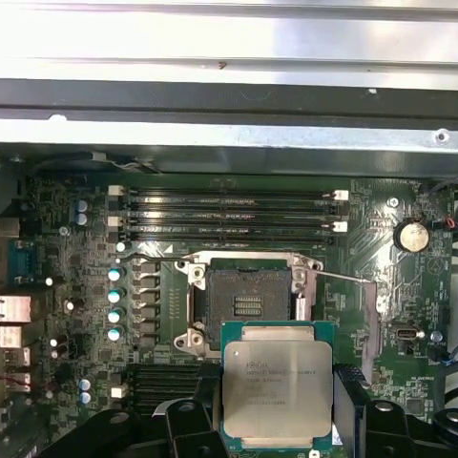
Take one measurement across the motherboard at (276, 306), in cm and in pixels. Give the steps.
Real size ≈ 28.8 cm
Endpoints: (22, 306), (448, 306)
Size in the image = 448 - 22 = 426 px
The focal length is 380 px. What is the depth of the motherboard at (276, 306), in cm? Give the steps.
Depth = focal length * real size / size in the image = 380 * 28.8 / 426 = 25.7 cm
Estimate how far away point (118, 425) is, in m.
0.10
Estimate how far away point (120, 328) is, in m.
0.27
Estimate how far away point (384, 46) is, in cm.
28.4
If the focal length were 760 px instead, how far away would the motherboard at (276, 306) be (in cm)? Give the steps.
Depth = focal length * real size / size in the image = 760 * 28.8 / 426 = 51.4 cm
